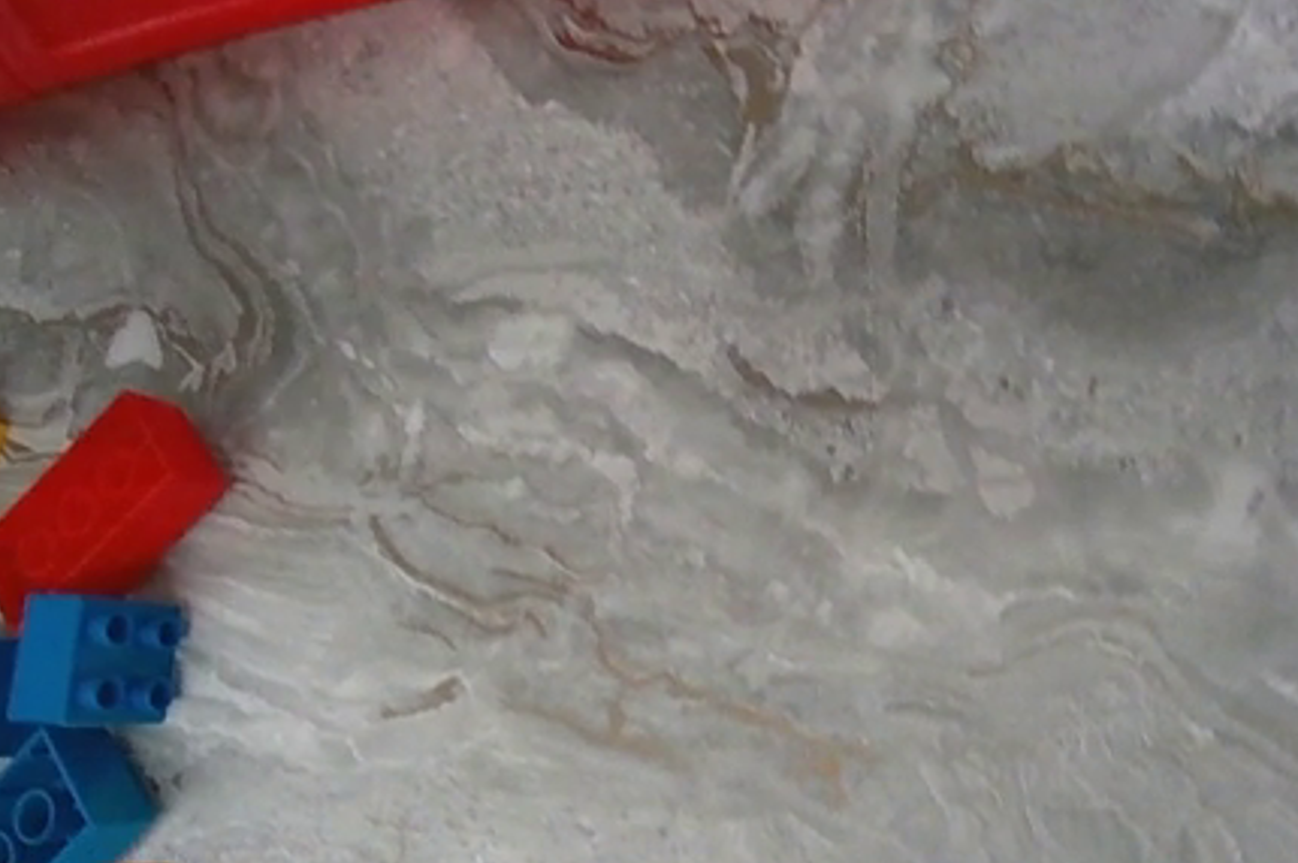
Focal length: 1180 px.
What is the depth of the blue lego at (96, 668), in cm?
28.8
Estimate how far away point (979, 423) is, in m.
0.26
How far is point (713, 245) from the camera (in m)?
0.29
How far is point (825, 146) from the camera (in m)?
0.28
